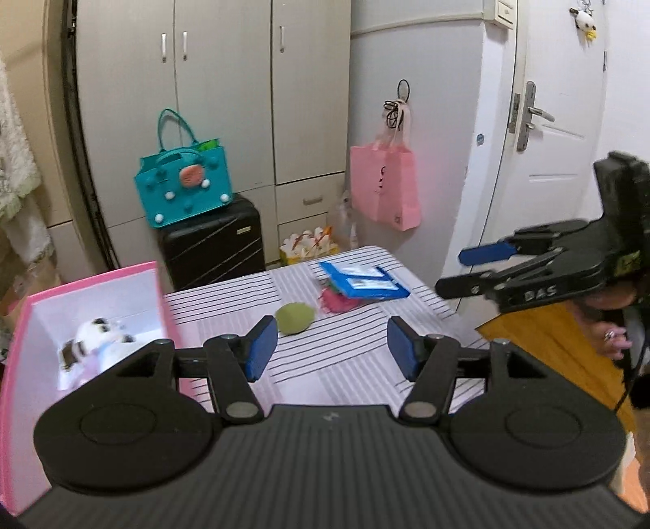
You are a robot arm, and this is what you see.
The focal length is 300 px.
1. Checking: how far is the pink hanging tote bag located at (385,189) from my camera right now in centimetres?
Approximately 102.8 cm
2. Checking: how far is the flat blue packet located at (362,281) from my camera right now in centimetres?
Approximately 42.9 cm
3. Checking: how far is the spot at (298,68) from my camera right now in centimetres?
Approximately 101.4 cm
